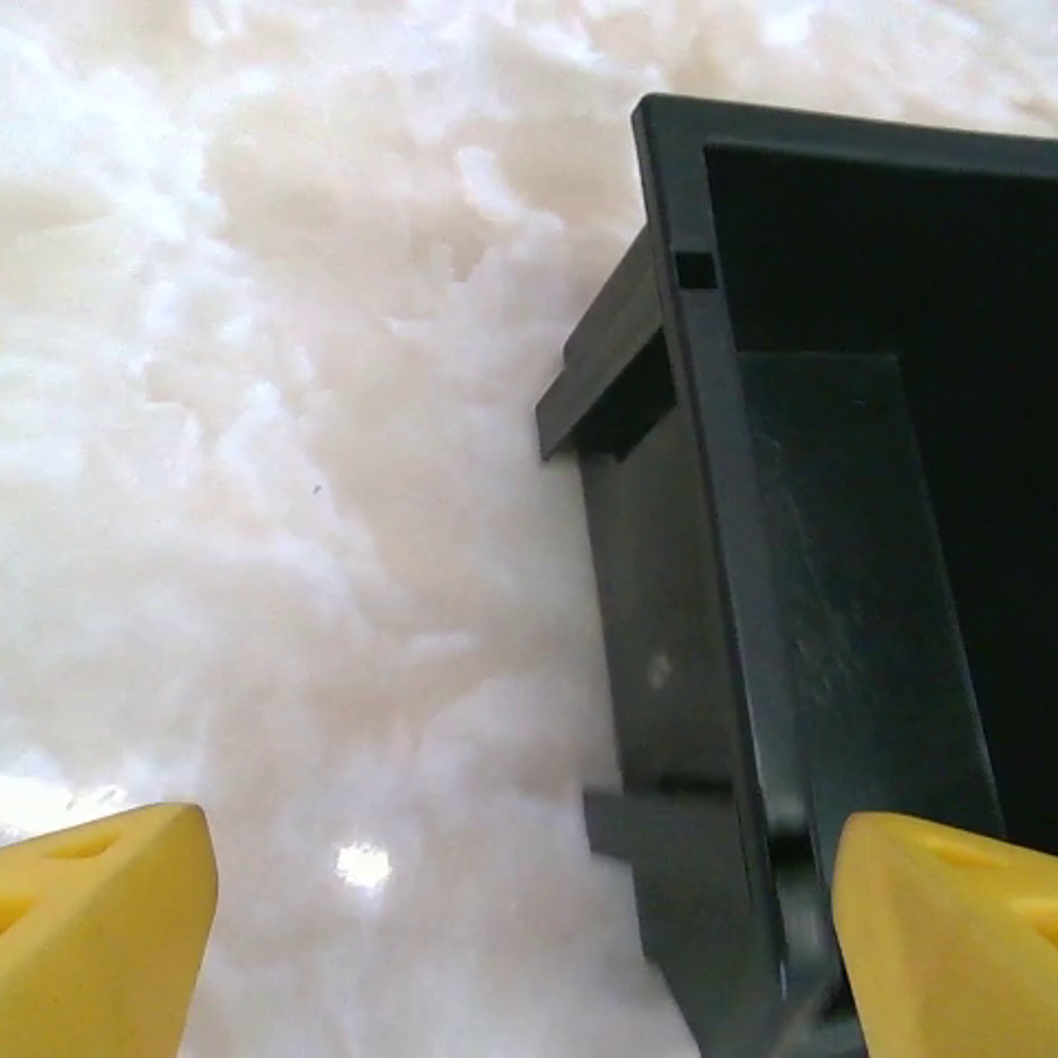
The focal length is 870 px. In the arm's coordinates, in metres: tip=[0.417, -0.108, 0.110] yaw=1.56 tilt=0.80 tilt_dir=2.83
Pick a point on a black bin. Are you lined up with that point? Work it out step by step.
Black bin: pixel (710, 552)
Going straight down, the gripper lands at: (390, 830)
Gap right in the picture: about 0.034 m
Gap up in the picture: about 0.041 m
Picture right, in the arm's axes = (cos(yaw), sin(yaw)) = (cos(1.56), sin(1.56)) = (0.011, 1.000)
Picture up, in the arm's axes = (-sin(yaw), cos(yaw)) = (-1.000, 0.011)
Move = gap right * picture right + gap up * picture up = 0.034 * (0.011, 1.000) + 0.041 * (-1.000, 0.011) = (-0.041, 0.034) m
Goal = tip + move = (0.417, -0.108) + (-0.041, 0.034) = (0.376, -0.074) m
Length of the move = sqrt((-0.041)^2 + 0.034^2) = 0.053 m
Lined up (within 0.02 m)? 0.053 >= 0.02, so no
